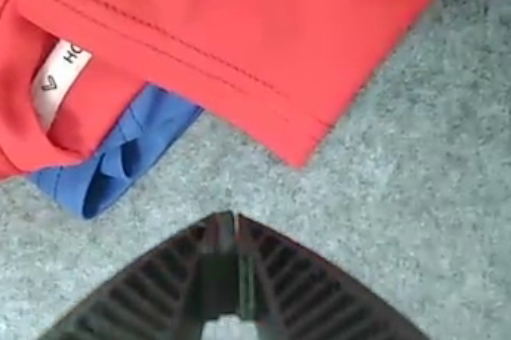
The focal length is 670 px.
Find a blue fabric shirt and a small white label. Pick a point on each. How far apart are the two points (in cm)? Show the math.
Blue fabric shirt: at (88, 188), depth: about 21.6 cm
Small white label: at (67, 59), depth: about 19.6 cm
Difference in the image plane: about 4.0 cm
Depth difference = 21.6 - 19.6 = 2.0 cm
Straight-line distance = sqrt(difference in the image plane^2 + depth difference^2) = sqrt(4.0^2 + 2.0^2) = 4.5 cm
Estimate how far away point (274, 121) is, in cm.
21.2
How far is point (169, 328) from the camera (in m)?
0.100
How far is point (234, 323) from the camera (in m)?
0.231
